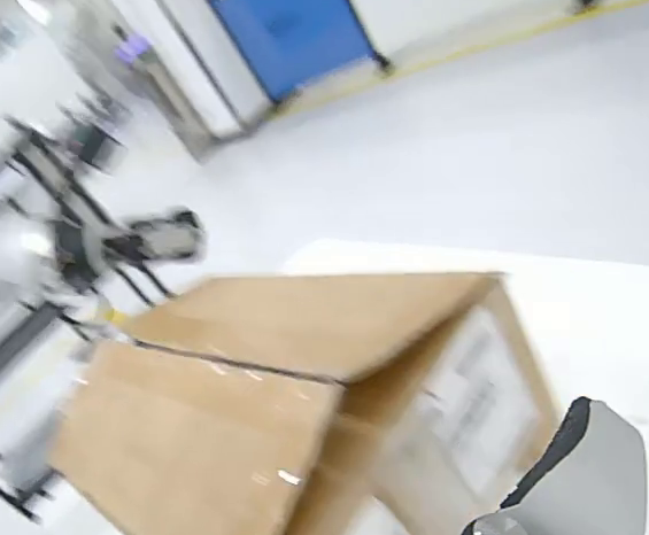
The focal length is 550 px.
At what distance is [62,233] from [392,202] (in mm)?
2055

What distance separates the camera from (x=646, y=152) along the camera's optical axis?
72.23 inches

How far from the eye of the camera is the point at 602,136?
2.042 metres

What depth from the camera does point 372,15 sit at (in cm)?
404.3

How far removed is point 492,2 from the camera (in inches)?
135.18

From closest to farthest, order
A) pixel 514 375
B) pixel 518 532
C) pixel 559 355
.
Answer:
pixel 518 532 < pixel 514 375 < pixel 559 355

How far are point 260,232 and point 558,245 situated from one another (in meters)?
1.761

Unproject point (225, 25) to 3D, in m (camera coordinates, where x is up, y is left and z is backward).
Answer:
(2.037, 0.898, -5.046)

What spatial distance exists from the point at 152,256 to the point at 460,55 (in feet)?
11.111

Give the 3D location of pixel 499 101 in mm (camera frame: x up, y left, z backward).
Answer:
(722, -743, -2722)

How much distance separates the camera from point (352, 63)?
14.587ft

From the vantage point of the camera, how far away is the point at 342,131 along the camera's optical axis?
12.096 feet

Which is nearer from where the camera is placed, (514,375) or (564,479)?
(564,479)

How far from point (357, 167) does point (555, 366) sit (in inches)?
105.08

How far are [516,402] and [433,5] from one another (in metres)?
3.761

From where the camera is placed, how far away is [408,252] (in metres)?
0.723

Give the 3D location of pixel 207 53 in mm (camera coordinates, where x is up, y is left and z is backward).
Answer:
(1785, 1044, -4940)

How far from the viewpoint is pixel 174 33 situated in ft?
15.600

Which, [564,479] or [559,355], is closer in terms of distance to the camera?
[564,479]

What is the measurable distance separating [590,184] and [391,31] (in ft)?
8.408

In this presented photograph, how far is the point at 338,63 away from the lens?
452.8cm

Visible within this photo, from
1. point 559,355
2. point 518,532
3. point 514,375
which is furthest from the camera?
point 559,355
